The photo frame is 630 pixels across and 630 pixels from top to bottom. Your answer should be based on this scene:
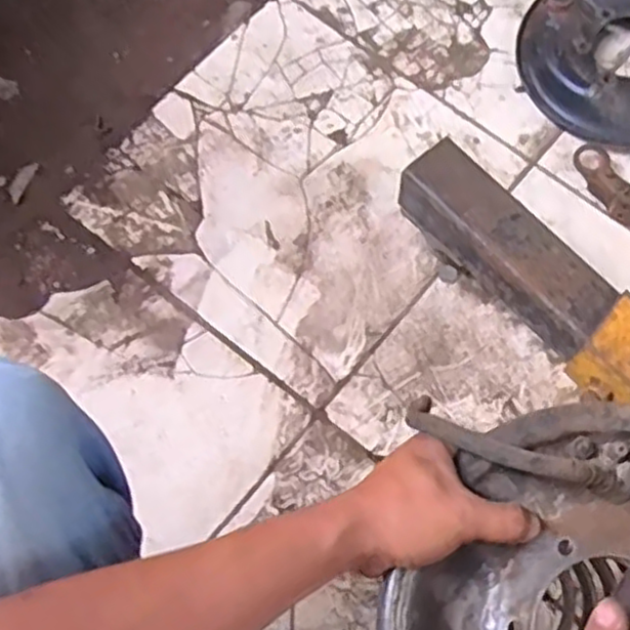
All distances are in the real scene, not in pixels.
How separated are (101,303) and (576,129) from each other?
58.9 centimetres

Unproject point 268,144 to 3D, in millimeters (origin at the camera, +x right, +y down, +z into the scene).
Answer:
(-53, -202, 924)

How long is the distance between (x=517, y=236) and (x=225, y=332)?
330 millimetres

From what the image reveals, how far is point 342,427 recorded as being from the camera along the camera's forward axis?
30.98 inches

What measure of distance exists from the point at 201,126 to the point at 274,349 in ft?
0.976

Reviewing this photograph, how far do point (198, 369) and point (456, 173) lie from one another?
13.41 inches

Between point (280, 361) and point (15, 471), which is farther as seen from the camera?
point (280, 361)

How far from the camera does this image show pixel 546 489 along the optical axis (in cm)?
44.7

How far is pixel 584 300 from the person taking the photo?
0.658 metres

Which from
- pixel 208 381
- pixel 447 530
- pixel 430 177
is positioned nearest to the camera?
pixel 447 530

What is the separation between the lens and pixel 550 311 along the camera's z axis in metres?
0.659

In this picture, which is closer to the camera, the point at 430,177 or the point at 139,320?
the point at 430,177

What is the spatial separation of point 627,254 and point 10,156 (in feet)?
2.413

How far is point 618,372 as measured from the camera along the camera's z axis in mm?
627

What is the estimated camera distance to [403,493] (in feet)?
1.353

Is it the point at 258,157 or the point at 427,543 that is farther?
the point at 258,157

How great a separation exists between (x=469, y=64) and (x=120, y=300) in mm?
523

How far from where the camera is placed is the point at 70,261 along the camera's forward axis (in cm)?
87.7

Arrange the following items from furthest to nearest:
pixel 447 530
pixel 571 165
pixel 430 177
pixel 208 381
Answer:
pixel 571 165
pixel 208 381
pixel 430 177
pixel 447 530

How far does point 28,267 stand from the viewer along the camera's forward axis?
2.862 feet

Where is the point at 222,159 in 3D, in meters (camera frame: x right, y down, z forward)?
(-0.107, -0.183, 0.919)

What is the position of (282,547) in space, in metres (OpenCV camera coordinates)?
(-0.017, 0.123, 0.390)

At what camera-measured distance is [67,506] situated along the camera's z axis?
38.6 cm
